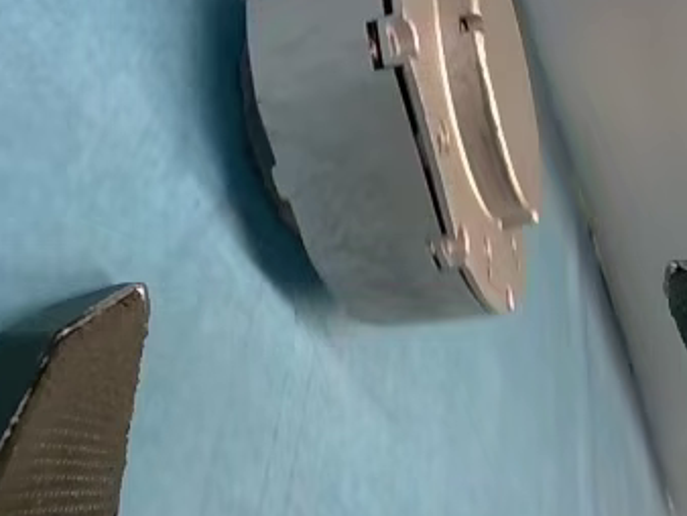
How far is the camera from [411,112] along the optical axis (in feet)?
0.38

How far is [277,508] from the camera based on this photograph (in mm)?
139

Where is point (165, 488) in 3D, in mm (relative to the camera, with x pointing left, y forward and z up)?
(25, 113, -32)

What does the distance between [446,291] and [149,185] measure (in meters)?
0.05

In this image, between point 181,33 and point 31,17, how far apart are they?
0.107 ft

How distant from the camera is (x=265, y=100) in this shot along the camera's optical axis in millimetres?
128

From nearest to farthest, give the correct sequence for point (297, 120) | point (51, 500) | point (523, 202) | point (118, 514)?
point (51, 500) → point (118, 514) → point (297, 120) → point (523, 202)

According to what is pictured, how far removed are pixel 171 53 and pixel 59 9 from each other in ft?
0.08

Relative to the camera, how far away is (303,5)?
119 millimetres

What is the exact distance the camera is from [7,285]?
0.10 metres

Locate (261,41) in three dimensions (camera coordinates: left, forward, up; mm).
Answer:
(13, 122, 34)

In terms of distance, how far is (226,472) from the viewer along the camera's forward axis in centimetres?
12.7

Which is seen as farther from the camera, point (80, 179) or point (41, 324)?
point (80, 179)

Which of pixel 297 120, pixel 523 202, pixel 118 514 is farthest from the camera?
pixel 523 202

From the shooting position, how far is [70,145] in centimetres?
10.7

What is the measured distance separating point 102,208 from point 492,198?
2.63 inches

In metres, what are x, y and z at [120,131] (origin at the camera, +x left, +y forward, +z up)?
(0.033, 0.116, 0.019)

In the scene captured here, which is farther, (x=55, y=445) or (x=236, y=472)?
(x=236, y=472)

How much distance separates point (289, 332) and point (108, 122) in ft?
0.18

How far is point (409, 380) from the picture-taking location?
0.20 meters

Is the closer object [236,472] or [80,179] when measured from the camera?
[80,179]

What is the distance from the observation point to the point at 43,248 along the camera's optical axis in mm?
101

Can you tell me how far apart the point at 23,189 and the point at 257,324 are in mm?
53
